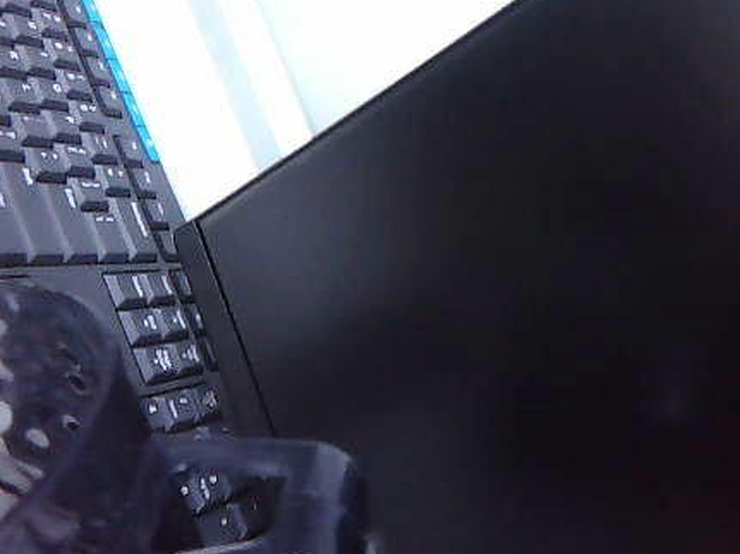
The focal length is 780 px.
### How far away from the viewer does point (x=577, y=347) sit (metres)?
Along the camera's viewing axis, point (x=577, y=347) is 0.249 metres out.

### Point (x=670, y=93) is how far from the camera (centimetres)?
Point (x=670, y=93) appears at a camera distance of 23.5 centimetres.

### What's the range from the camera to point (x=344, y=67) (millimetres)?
Point (x=344, y=67) appears at a camera distance of 419 millimetres.

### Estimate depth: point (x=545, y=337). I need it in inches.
From where the picture was taken, point (x=545, y=337) is about 10.0 inches away.

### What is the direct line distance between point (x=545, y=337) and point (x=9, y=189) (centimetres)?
The distance from point (x=545, y=337) to point (x=9, y=189) is 24.5 centimetres.

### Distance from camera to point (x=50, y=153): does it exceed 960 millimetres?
No.

